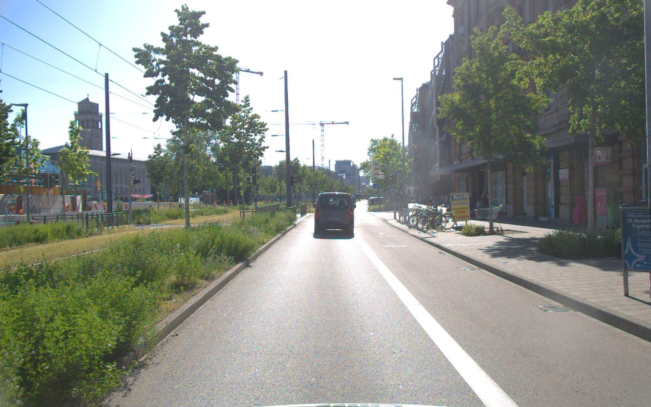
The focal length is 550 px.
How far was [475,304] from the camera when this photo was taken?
8.24 m

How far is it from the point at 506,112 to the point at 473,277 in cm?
1038

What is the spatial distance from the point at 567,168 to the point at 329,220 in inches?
433

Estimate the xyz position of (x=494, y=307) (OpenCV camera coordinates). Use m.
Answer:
(2.40, 1.50, 8.02)

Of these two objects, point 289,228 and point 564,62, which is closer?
point 564,62

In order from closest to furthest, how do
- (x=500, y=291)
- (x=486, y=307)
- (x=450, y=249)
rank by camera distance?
(x=486, y=307)
(x=500, y=291)
(x=450, y=249)

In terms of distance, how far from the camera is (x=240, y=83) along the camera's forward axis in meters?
13.9

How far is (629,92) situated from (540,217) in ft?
53.0

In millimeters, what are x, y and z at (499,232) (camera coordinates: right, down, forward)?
(6492, 1171, 21118)

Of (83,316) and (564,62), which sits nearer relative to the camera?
(83,316)

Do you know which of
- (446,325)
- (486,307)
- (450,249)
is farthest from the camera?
(450,249)

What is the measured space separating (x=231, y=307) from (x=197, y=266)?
1.82 meters

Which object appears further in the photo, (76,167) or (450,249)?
(76,167)

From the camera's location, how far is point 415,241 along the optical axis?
20.0 m

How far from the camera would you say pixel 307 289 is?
375 inches

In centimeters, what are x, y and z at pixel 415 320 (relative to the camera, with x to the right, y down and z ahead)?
(111, 149, 714)

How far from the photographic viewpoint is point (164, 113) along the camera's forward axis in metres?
13.0

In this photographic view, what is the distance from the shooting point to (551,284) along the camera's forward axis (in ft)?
30.7

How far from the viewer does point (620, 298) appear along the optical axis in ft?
25.8

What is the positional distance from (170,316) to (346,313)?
232cm

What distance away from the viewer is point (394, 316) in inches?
292

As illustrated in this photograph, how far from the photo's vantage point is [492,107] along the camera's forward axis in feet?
69.2

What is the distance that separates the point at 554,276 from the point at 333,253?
682cm
